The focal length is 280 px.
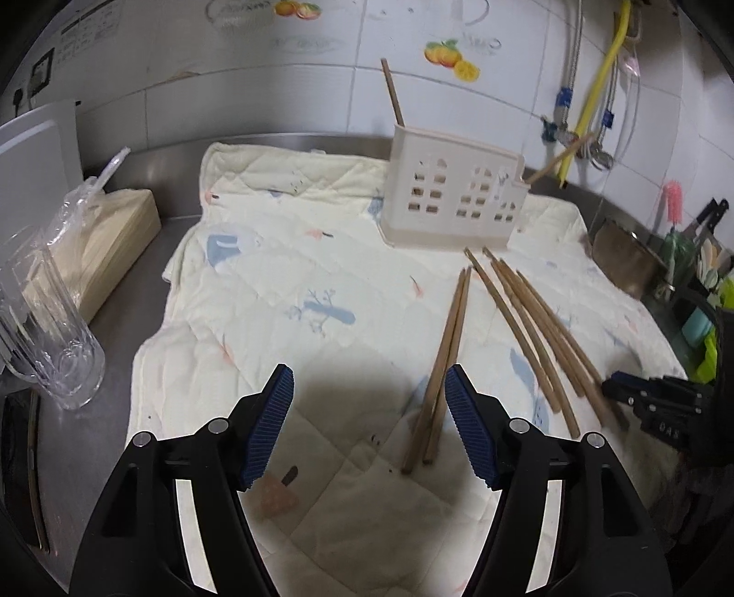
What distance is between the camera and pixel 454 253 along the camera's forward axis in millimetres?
351

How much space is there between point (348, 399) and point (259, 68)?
1.402 feet

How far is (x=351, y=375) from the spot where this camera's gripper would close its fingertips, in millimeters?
70

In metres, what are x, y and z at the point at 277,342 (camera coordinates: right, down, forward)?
(-0.071, 0.035, 0.209)

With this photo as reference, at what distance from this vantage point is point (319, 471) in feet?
0.46

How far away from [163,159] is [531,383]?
0.54m

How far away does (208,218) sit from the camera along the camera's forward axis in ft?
1.06

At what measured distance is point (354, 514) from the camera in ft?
0.40

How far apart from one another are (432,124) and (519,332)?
344mm

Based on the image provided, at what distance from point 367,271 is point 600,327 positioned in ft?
1.01

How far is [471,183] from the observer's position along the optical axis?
29.9 centimetres

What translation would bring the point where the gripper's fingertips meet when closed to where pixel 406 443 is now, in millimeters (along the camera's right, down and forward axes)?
(24, 58, 30)

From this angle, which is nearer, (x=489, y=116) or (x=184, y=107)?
(x=184, y=107)

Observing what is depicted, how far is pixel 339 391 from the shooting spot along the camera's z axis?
0.18m

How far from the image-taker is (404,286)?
28.5 cm

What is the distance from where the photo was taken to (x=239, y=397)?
167mm

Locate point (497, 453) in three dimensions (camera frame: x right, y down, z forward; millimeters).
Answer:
(35, 43, 64)

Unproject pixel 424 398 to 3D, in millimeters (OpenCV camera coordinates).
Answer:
(39, 71, 188)

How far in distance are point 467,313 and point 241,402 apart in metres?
0.23

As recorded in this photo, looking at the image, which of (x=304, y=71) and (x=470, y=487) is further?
(x=304, y=71)

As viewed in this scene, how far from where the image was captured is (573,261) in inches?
16.15

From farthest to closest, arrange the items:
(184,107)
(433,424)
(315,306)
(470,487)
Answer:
(184,107) → (315,306) → (433,424) → (470,487)

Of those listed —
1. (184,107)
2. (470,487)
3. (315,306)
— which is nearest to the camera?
(470,487)

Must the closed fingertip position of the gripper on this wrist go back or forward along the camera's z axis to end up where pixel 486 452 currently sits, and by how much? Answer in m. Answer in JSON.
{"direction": "back", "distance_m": 0.063}

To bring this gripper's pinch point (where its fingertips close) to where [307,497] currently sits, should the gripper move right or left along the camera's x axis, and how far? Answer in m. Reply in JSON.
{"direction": "left", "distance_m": 0.034}

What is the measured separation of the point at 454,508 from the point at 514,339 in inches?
6.63

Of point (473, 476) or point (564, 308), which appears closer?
point (473, 476)
